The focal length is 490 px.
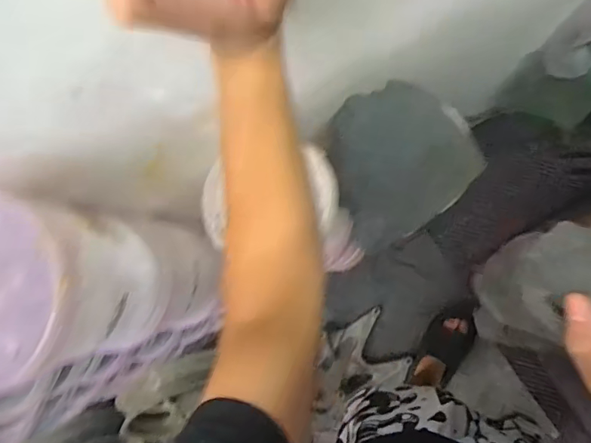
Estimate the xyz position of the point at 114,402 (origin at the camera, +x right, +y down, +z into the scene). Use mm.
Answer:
(-476, 478, 1319)

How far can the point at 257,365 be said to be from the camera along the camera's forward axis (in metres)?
0.376

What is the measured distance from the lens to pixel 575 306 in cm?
28.8

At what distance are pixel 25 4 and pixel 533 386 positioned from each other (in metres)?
1.435

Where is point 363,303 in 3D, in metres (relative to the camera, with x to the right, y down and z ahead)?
(0.196, 0.236, 1.392)

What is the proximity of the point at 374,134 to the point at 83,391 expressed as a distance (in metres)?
0.669

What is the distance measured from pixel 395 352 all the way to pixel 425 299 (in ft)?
0.572

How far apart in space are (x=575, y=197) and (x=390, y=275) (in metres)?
0.515

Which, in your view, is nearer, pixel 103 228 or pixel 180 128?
pixel 103 228

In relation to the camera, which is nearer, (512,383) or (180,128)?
(180,128)

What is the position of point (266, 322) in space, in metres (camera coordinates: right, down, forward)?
(-0.022, 0.078, 0.380)

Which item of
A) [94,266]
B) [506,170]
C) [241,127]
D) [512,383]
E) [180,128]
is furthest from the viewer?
[512,383]

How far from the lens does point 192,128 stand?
0.509 m

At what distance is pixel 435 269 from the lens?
1.349m

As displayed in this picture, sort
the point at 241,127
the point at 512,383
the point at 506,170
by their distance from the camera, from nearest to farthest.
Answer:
the point at 241,127 → the point at 506,170 → the point at 512,383

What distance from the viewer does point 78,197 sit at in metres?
0.493

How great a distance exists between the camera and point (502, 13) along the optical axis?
29.00 inches

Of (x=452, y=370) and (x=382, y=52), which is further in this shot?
(x=452, y=370)

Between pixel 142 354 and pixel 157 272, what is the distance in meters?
0.349

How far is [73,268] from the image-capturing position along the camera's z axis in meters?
0.383

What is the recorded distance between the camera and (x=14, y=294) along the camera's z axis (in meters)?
0.381

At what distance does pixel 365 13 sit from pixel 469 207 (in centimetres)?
78.3

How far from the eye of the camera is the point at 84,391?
0.872m
